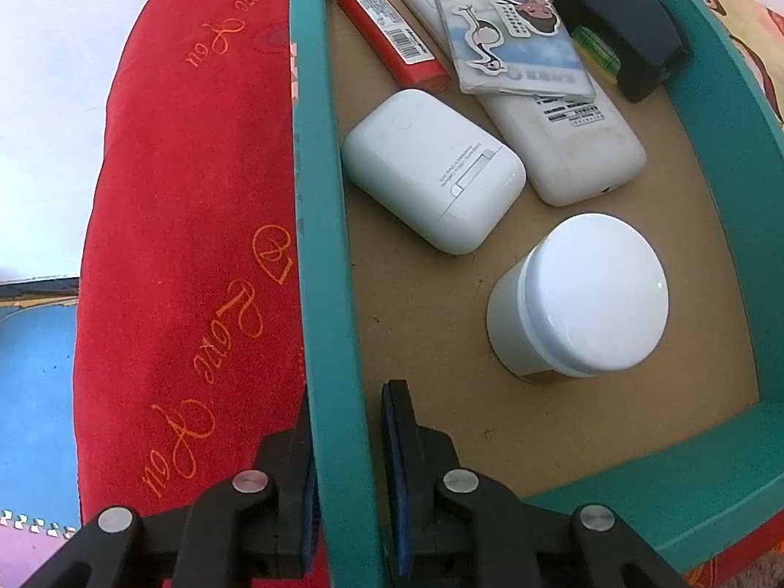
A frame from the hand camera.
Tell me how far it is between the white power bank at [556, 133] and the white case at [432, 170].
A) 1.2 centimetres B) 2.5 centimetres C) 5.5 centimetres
C
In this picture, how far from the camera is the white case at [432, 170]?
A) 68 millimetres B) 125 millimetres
B
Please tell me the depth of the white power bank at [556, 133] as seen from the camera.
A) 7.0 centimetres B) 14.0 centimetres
B
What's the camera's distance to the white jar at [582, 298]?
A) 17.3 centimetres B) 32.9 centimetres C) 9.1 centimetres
C
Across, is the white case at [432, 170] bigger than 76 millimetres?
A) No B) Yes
A
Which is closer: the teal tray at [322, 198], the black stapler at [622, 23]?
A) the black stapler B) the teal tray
B
